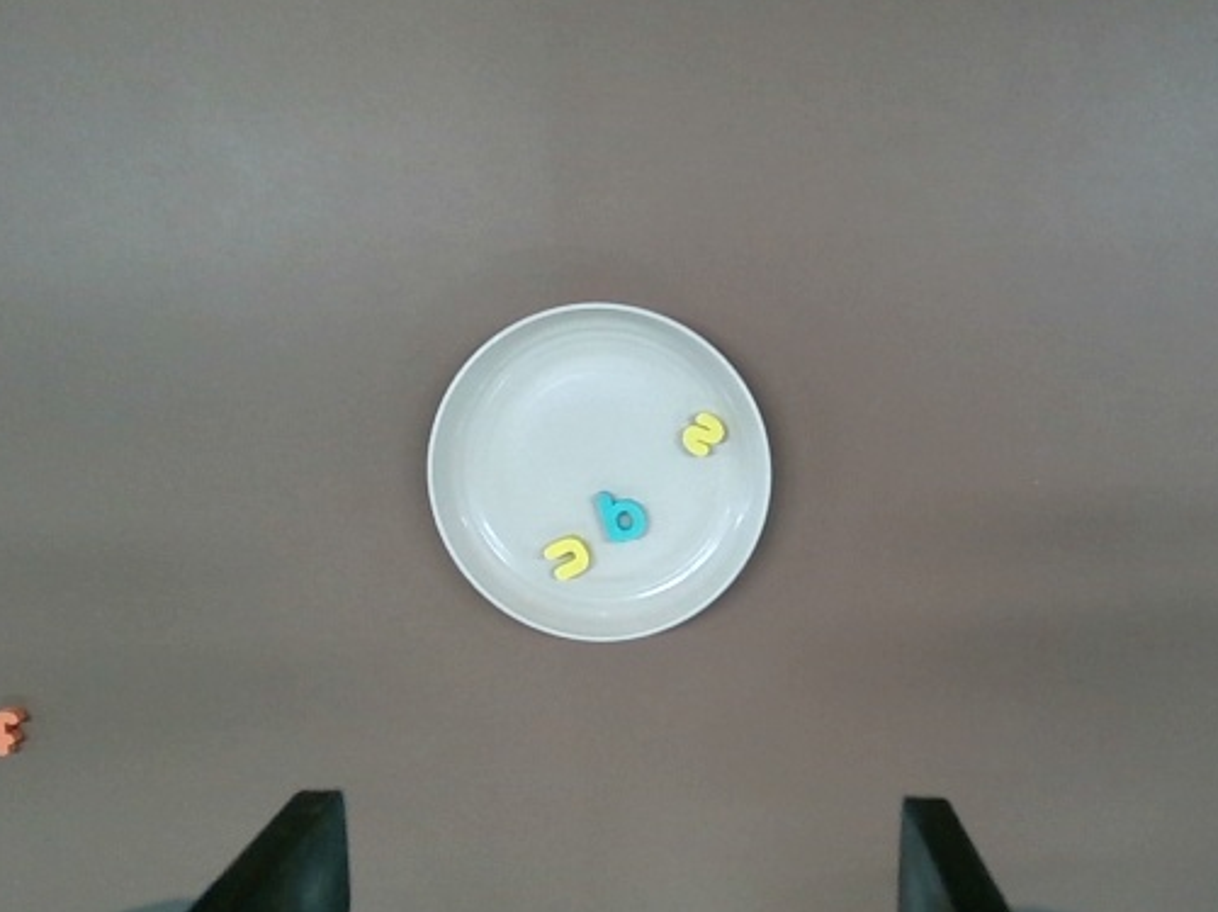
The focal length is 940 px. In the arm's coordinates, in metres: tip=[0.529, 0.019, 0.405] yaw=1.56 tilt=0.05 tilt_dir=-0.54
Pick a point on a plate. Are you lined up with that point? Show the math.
Plate: pixel (599, 441)
Where the gripper would land: (684, 471)
Gap right in the image ≈ -0.050 m
Gap up in the image ≈ 0.018 m
Image right, in the arm's axes = (cos(yaw), sin(yaw)) = (cos(1.56), sin(1.56)) = (0.011, 1.000)
Image up, in the arm's axes = (-sin(yaw), cos(yaw)) = (-1.000, 0.011)
Move = gap right × image right + gap up × image up = -0.050 × (0.011, 1.000) + 0.018 × (-1.000, 0.011) = (-0.019, -0.050) m
New position = tip + move = (0.529, 0.019) + (-0.019, -0.050) = (0.510, -0.031) m
Distance to move = √((-0.019)² + (-0.050)²) = 0.053 m
Lined up (within 0.02 m)? 0.053 ≥ 0.02, so no
